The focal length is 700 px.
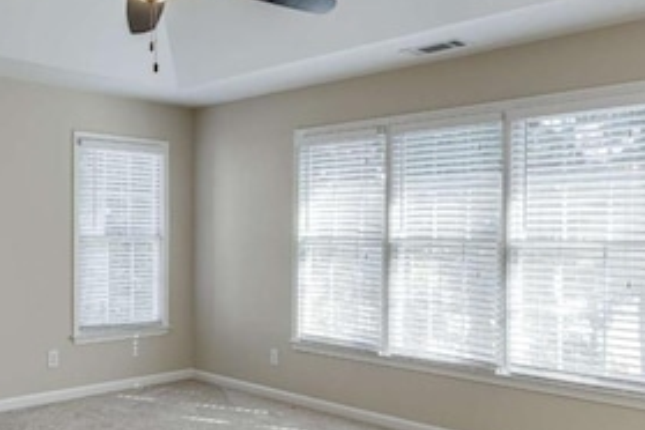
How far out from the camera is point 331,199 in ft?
17.7

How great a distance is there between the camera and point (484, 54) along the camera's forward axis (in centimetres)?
461

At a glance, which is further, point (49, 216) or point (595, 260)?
point (49, 216)

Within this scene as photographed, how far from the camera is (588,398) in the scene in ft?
13.4

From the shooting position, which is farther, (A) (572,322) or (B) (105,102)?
(B) (105,102)

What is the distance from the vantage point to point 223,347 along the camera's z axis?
6107 mm

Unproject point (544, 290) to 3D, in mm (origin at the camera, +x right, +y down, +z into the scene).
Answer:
(1284, 449, 4258)

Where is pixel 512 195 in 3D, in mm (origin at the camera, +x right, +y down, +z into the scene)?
(1133, -113, 4410)

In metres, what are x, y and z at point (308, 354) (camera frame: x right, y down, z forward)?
(-0.13, 1.11, 5.48)

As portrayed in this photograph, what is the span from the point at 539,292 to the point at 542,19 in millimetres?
1553

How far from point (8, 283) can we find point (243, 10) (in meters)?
2.67

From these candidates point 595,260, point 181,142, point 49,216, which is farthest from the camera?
point 181,142

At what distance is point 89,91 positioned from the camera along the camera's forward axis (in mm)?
5542

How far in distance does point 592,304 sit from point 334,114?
7.58 ft

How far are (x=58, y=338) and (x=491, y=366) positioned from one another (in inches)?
128

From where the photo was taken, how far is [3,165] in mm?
5022

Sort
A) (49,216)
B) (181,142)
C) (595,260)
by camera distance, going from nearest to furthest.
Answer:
(595,260) < (49,216) < (181,142)

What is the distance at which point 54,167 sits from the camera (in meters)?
5.33

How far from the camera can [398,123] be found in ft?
16.4

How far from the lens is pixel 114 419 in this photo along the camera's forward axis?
15.9 feet

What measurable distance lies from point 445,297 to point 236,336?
2.07 m

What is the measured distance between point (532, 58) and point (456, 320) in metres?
1.70

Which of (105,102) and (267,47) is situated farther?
(105,102)
